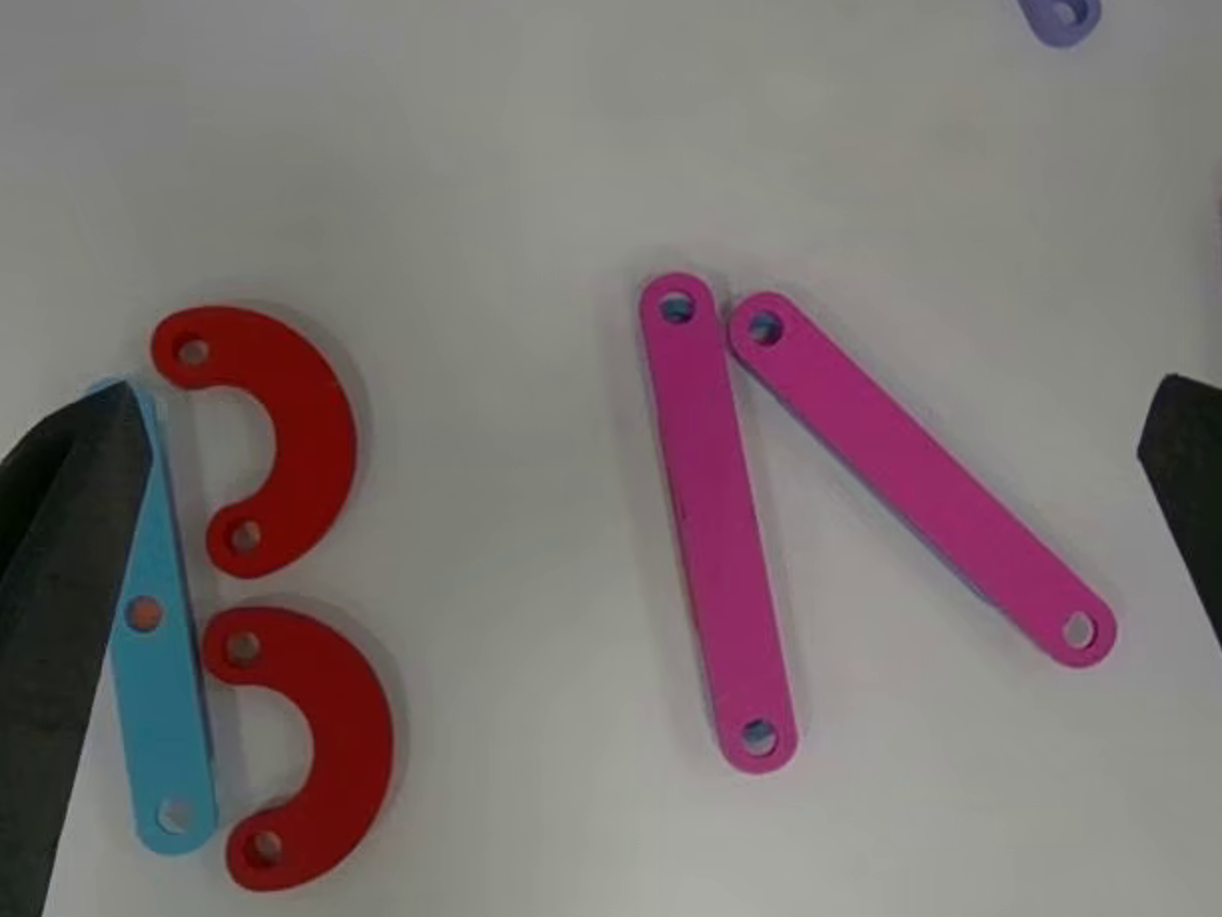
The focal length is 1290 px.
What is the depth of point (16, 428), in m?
0.34
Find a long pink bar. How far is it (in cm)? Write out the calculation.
Location: (833, 396)
Edges: (736, 304), (1101, 655)
Apparent size = √((1101 - 736)² + (655 - 304)²) = 506 px
Physical size ≈ 13.3 cm
Depth = focal length · physical size / apparent size = 1290 · 13.3 / 506 = 33.9 cm
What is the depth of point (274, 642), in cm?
32.9
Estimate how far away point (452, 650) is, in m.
0.34
